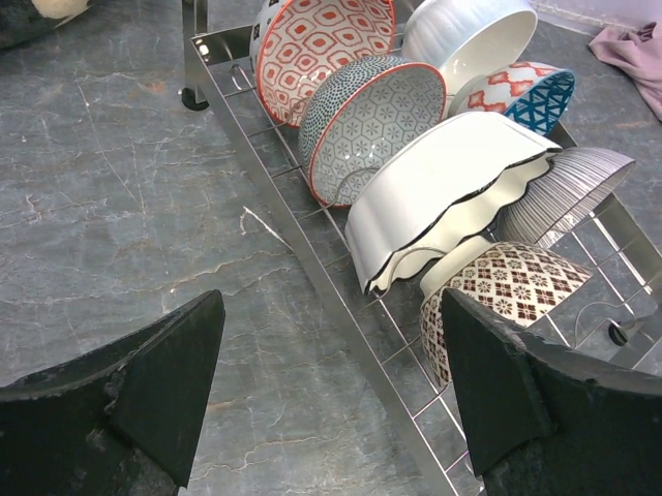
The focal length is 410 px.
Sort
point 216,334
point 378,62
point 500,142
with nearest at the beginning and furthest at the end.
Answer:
point 216,334
point 500,142
point 378,62

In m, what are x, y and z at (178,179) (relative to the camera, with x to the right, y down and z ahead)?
(-0.126, -0.054, 0.320)

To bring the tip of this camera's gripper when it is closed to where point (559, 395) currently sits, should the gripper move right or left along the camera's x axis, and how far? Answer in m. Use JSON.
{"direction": "right", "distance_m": 0.042}

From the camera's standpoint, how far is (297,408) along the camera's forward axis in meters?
0.283

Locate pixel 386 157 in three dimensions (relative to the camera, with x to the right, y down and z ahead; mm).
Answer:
(40, -73, 329)

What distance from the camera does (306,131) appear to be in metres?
0.249

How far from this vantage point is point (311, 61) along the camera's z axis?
336mm

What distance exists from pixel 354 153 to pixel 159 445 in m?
0.269

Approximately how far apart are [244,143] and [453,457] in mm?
276

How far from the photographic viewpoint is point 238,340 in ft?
0.946

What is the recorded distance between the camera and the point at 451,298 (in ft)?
0.452

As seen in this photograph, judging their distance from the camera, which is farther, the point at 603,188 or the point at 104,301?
the point at 603,188

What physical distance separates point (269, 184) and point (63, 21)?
0.736 feet

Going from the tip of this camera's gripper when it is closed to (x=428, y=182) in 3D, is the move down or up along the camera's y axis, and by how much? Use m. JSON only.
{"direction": "up", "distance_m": 0.051}

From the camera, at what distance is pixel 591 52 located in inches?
22.73

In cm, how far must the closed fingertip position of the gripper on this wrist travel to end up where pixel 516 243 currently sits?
14.3

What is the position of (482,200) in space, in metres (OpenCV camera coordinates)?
(0.107, -0.034, 0.297)

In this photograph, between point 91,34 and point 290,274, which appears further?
point 91,34

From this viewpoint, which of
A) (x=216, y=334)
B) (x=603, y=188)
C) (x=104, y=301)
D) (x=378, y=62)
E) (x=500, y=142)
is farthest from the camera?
(x=603, y=188)

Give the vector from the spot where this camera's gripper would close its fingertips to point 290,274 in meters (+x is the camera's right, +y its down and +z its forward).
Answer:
(-0.034, 0.002, 0.169)

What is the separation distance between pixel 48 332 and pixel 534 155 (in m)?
0.303

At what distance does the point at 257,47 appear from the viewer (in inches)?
10.15

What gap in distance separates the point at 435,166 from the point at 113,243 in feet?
0.756

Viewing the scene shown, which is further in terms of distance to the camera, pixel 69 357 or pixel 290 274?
pixel 290 274

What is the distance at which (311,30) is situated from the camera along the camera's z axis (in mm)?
320

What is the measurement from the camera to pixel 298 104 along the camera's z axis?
1.081 ft

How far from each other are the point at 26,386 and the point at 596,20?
768 mm
